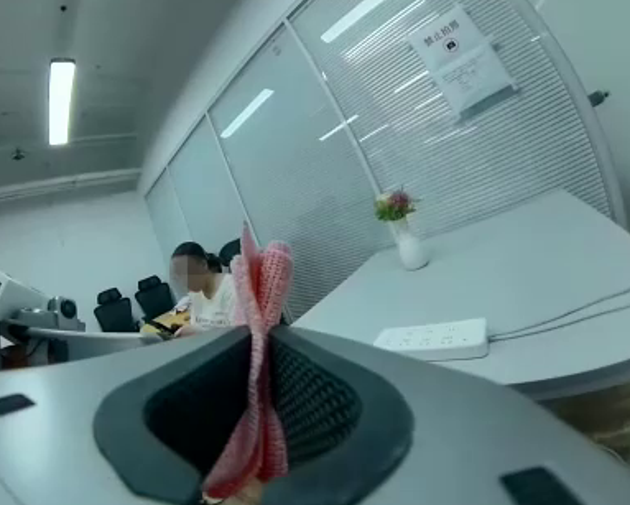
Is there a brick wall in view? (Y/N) N
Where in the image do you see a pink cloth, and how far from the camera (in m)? [255, 361], 0.10 metres
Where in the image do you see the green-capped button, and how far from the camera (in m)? I don't see the green-capped button anywhere in the frame.
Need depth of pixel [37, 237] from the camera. About 2.27 metres from the camera.
